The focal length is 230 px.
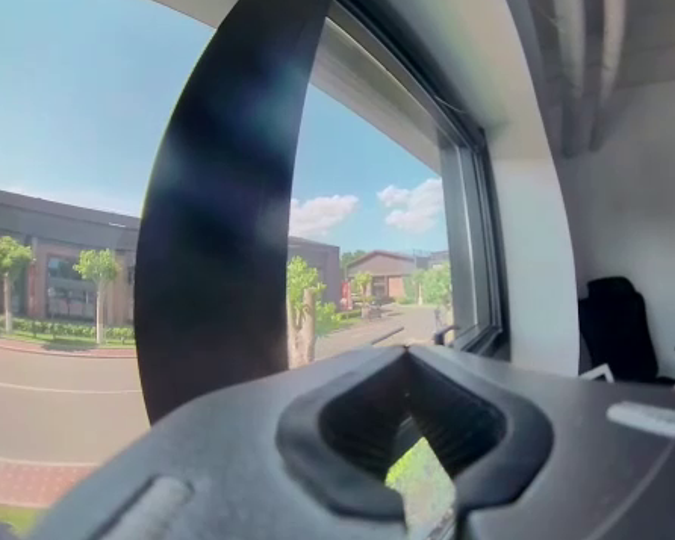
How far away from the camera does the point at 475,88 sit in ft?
1.695

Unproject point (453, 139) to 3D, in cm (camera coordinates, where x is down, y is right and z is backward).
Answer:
(-50.1, 42.7, -70.6)

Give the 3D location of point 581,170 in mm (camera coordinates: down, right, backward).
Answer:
(-651, 1632, -887)

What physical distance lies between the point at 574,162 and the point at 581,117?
48.8cm

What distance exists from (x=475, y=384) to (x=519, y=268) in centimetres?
82.6

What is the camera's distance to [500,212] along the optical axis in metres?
0.692

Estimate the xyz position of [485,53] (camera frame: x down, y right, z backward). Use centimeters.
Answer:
(-61.3, 38.1, -37.8)

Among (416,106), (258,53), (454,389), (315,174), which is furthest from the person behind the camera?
(416,106)

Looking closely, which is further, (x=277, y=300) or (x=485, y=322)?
(x=485, y=322)

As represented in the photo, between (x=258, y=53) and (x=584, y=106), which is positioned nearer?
(x=258, y=53)

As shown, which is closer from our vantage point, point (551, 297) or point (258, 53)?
point (258, 53)

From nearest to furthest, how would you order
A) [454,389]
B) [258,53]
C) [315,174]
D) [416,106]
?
1. [454,389]
2. [258,53]
3. [315,174]
4. [416,106]

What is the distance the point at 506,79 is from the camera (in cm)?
43.6

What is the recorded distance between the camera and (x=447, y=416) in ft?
0.250

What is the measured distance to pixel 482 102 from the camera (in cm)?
56.9

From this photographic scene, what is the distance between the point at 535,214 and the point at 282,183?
2.741ft

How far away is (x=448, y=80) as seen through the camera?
51.8 cm

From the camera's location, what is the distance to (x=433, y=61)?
45.8 centimetres

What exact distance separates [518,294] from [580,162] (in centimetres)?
131.7

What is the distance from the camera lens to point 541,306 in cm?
58.4

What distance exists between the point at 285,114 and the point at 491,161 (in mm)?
881

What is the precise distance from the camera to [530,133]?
559 millimetres

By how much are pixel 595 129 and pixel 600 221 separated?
613 millimetres
